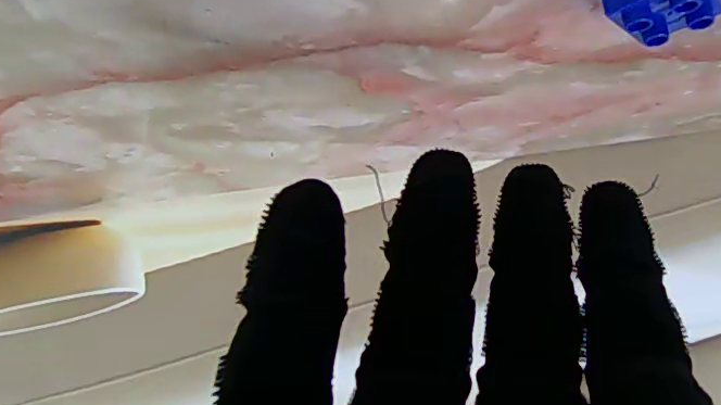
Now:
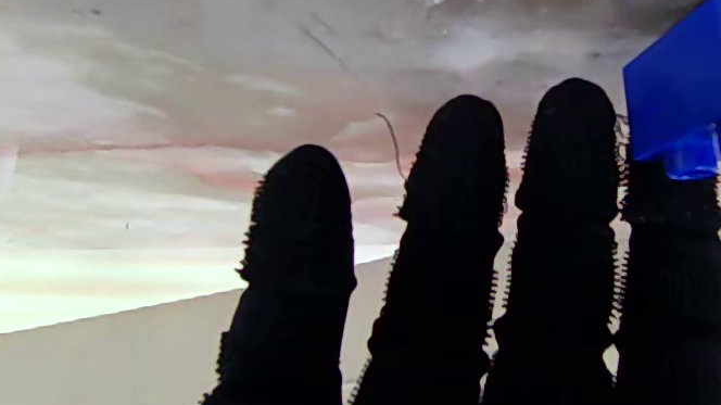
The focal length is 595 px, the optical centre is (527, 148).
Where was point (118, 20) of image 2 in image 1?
out of view
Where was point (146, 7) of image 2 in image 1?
out of view
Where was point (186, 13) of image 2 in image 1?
out of view
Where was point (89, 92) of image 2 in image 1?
out of view
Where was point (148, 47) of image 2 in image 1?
out of view
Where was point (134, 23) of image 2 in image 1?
out of view
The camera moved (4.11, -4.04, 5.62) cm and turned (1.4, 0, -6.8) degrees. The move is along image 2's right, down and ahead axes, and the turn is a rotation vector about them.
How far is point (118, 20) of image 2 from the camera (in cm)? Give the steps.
In image 1: out of view, so can't triangulate
Depth by eye ~ 10.8 cm
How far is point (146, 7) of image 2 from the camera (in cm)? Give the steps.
In image 1: out of view, so can't triangulate
Depth by eye ~ 10.5 cm
